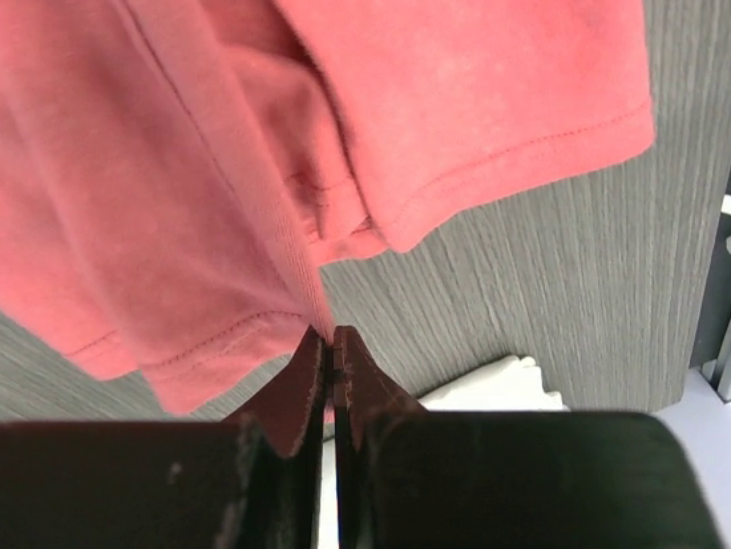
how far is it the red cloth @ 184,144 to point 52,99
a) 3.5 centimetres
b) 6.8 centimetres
a

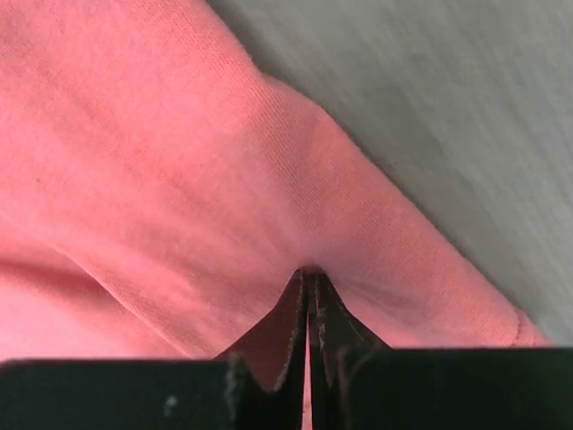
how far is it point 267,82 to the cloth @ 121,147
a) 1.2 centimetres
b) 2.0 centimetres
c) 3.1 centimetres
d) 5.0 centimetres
d

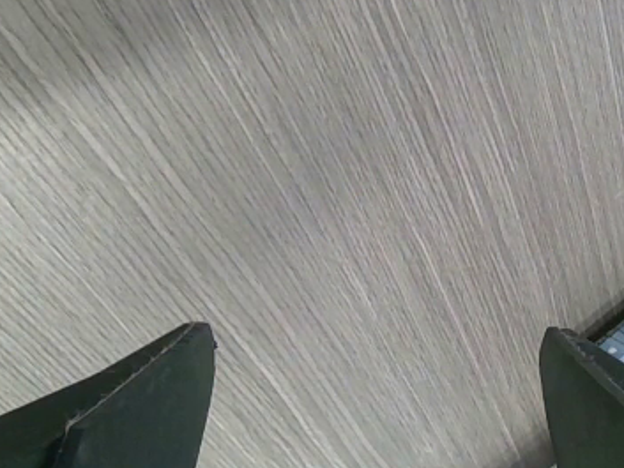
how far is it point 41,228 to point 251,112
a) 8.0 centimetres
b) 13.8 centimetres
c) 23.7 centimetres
a

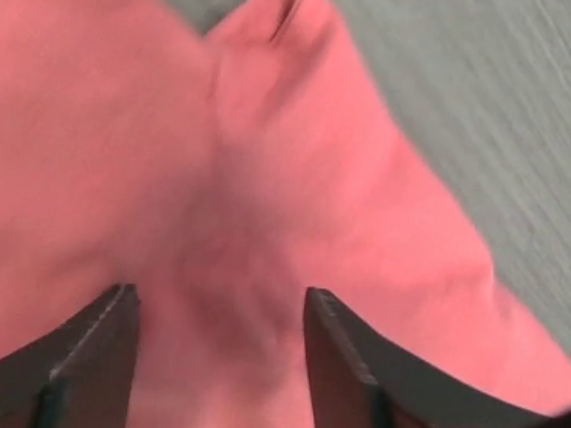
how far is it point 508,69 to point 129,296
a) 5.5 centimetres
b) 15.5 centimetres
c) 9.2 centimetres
b

